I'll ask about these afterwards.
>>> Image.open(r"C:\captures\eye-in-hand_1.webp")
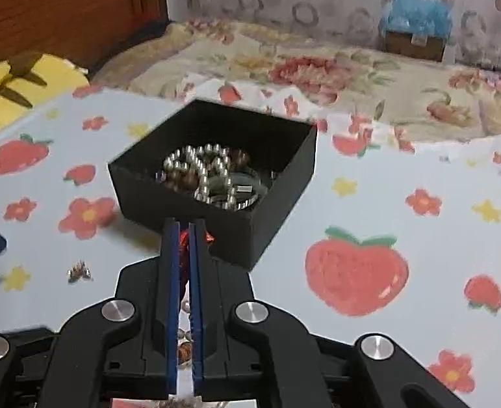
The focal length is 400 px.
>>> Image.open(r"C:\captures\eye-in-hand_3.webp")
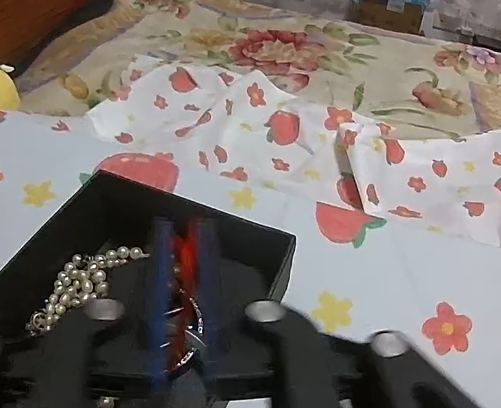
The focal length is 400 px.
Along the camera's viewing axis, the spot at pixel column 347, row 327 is 23 cm out.
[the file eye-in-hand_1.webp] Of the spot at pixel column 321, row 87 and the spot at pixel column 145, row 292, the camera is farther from the spot at pixel column 321, row 87.
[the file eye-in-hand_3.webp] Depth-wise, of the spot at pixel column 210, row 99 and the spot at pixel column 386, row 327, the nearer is the spot at pixel column 386, row 327.
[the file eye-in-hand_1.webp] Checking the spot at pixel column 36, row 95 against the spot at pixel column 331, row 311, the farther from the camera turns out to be the spot at pixel column 36, row 95.
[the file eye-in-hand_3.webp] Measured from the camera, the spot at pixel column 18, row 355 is 7 cm away.
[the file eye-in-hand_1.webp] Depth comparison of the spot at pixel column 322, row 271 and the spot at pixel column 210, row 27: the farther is the spot at pixel column 210, row 27.
